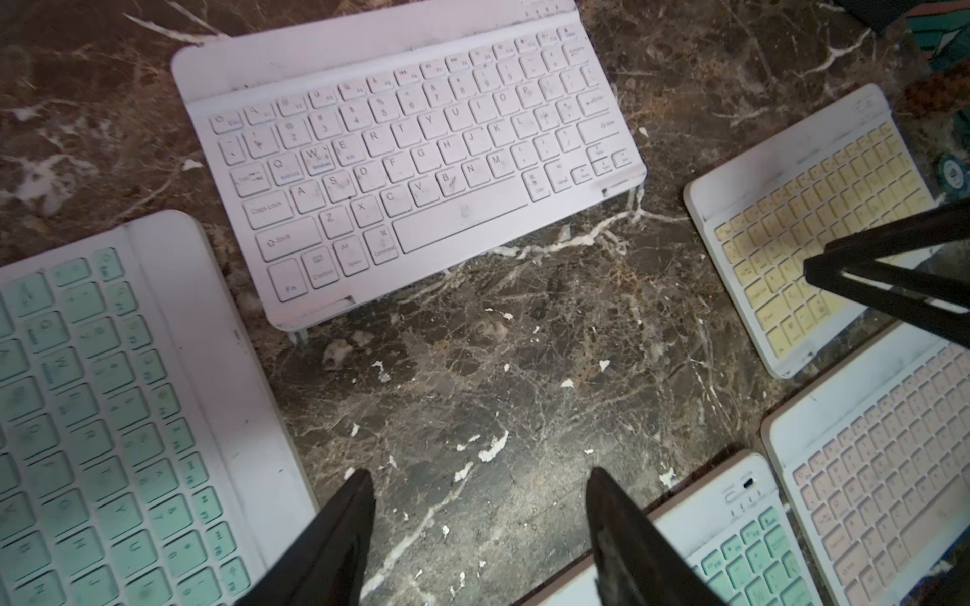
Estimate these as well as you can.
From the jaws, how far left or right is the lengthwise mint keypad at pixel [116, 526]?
I'd say 0.161 m left.

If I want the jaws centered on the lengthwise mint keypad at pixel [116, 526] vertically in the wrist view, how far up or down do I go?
A correction of 0.067 m down.

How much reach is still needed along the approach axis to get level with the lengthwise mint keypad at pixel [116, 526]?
That'd be 0.029 m.

